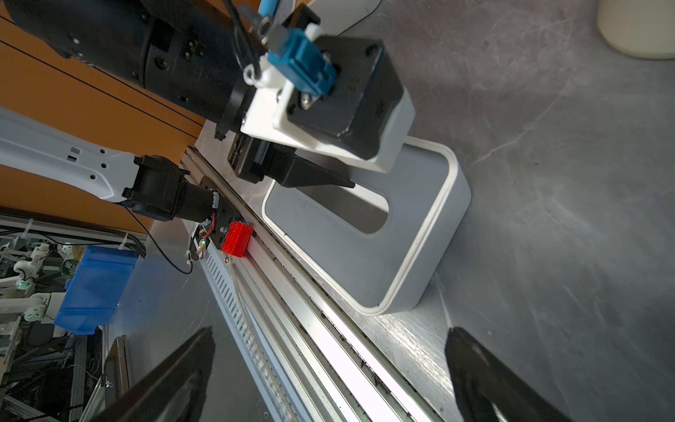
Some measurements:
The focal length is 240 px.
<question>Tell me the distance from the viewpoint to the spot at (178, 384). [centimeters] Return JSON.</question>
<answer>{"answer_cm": 7.1}</answer>
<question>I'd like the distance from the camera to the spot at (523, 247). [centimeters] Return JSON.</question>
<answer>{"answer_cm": 17.1}</answer>
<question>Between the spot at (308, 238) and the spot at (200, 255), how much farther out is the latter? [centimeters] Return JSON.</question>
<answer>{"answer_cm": 22.3}</answer>
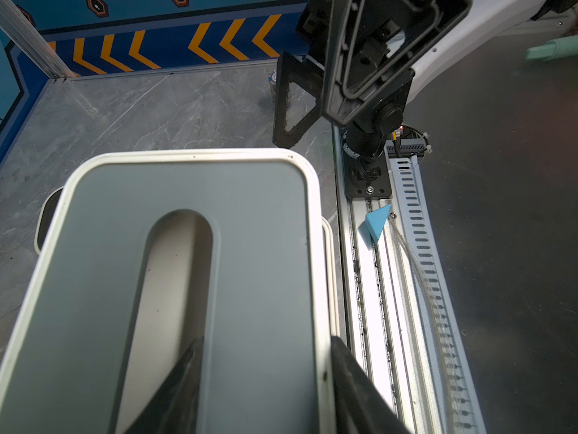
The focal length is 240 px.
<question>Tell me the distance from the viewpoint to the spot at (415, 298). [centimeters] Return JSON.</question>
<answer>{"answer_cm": 35.1}</answer>
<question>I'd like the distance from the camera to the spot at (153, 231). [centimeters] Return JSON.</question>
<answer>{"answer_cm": 10.5}</answer>
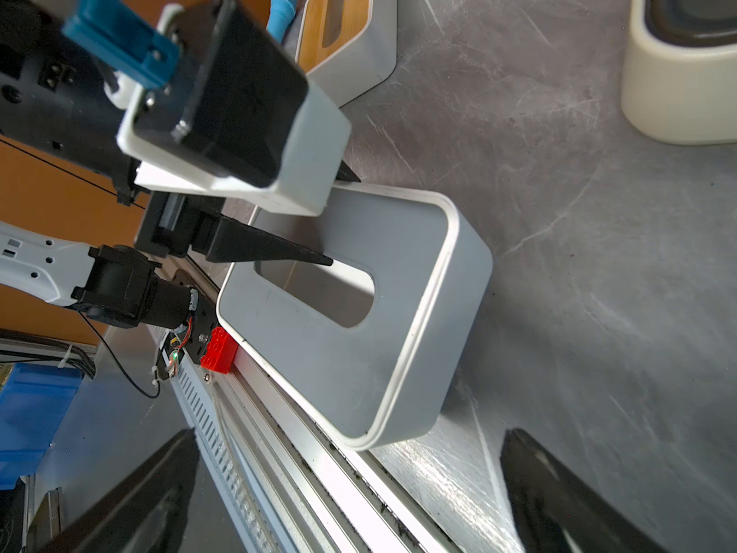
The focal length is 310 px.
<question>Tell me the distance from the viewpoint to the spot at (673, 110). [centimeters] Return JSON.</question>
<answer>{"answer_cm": 17.8}</answer>
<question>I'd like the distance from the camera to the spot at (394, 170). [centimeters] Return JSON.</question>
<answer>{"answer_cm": 32.9}</answer>
